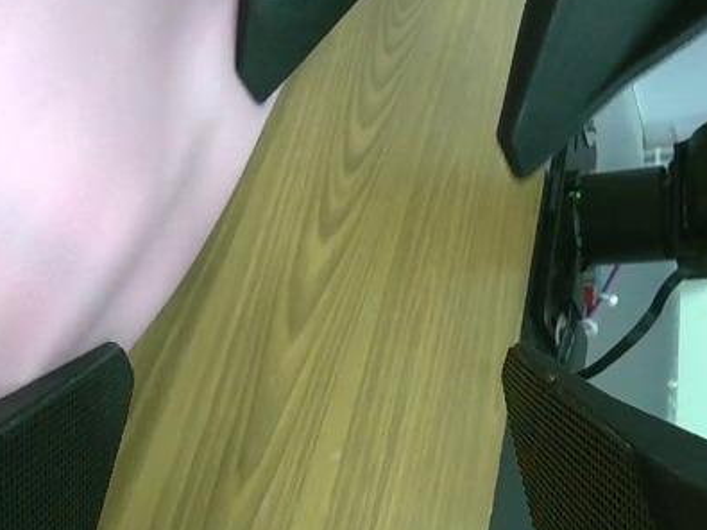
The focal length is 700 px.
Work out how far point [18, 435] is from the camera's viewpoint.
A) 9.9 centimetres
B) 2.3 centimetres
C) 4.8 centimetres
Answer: A) 9.9 centimetres
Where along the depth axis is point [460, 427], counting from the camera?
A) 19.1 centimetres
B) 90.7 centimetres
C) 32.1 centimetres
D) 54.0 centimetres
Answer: C) 32.1 centimetres
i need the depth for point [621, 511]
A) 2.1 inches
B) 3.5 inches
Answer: B) 3.5 inches
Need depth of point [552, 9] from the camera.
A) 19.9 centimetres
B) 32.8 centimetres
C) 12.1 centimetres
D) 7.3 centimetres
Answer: C) 12.1 centimetres
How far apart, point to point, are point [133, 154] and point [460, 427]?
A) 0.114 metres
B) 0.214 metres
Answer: B) 0.214 metres
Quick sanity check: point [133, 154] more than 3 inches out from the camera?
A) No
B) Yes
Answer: B) Yes
